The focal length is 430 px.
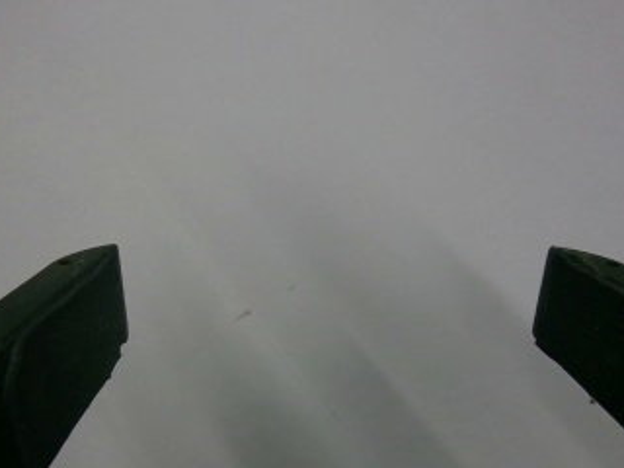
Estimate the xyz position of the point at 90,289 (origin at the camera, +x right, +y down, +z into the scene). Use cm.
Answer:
(-3.9, 1.0, 7.2)

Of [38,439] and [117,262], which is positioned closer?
[38,439]

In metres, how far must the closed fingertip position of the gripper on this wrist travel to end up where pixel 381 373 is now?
0.050

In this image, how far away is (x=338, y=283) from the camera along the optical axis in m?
0.152

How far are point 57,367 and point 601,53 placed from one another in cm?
27.7

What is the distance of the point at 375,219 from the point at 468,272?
0.039 metres

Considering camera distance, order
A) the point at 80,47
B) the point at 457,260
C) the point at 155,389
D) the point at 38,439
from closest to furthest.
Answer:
the point at 38,439 → the point at 155,389 → the point at 457,260 → the point at 80,47

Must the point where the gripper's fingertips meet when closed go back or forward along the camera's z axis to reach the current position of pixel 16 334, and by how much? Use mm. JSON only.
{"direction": "back", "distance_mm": 58}

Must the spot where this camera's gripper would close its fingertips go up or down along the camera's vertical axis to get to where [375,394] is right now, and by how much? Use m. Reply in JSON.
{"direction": "down", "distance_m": 0.045}

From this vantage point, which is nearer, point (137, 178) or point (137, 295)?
point (137, 295)

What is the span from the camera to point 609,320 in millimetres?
76

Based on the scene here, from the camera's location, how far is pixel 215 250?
0.510 ft

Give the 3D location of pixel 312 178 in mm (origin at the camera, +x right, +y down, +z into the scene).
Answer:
(0, -23, 174)

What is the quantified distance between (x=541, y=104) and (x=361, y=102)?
8.6cm

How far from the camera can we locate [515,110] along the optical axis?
202 millimetres

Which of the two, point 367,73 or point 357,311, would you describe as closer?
point 357,311

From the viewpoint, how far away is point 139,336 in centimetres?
13.8

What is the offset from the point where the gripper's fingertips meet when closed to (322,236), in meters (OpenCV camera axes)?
(0.000, -0.005, 0.049)

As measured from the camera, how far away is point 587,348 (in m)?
0.080

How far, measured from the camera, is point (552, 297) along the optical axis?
88mm

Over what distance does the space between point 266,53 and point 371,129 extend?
0.226ft

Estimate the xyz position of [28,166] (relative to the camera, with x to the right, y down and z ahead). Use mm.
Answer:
(-116, -28, 168)

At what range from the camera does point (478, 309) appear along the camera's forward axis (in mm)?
152

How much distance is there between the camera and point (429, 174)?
180mm

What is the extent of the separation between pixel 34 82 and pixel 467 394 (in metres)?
0.223

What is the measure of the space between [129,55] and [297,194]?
11.5cm

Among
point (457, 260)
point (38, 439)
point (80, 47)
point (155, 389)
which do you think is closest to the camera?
point (38, 439)
